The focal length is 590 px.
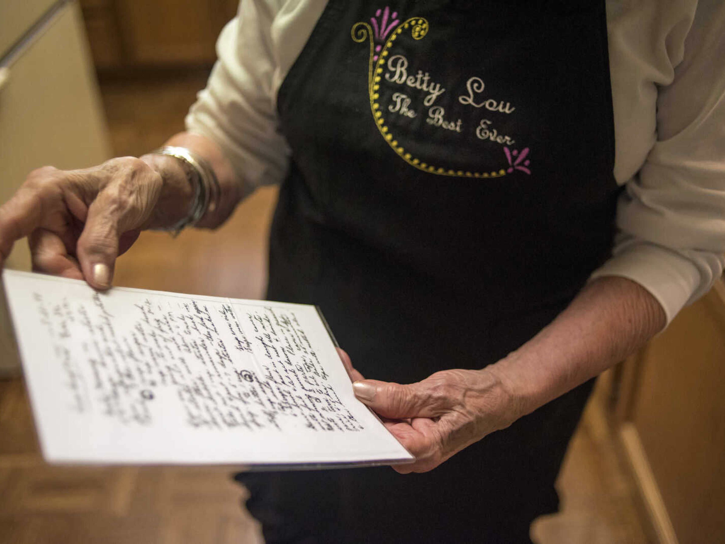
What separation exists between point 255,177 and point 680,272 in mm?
470

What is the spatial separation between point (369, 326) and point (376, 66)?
27 cm

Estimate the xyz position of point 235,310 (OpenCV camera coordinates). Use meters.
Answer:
(-0.11, 0.03, 0.50)

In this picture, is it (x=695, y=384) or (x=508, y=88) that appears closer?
(x=508, y=88)

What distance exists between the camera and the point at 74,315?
0.39 meters

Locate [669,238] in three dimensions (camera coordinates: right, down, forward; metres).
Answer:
(0.28, -0.03, 0.55)

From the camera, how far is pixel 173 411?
1.19 feet

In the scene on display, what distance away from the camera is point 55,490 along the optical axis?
3.99 ft

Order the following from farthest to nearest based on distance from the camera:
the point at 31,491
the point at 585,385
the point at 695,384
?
the point at 31,491 → the point at 695,384 → the point at 585,385

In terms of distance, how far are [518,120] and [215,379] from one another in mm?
326

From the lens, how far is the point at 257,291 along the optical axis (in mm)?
1677

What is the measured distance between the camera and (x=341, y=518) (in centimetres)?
67

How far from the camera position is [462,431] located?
0.50 metres

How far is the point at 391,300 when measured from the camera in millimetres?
621

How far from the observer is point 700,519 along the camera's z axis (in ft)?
3.05

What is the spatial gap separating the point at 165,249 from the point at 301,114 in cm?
134

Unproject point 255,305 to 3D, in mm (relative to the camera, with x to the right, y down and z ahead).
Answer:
(-93, 29, 515)

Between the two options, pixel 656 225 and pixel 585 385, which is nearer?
pixel 656 225

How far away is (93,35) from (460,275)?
8.64 feet

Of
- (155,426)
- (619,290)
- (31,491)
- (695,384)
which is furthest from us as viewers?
(31,491)

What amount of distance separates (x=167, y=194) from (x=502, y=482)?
48cm

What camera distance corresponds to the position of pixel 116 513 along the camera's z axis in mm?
1178

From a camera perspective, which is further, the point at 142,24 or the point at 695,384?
the point at 142,24
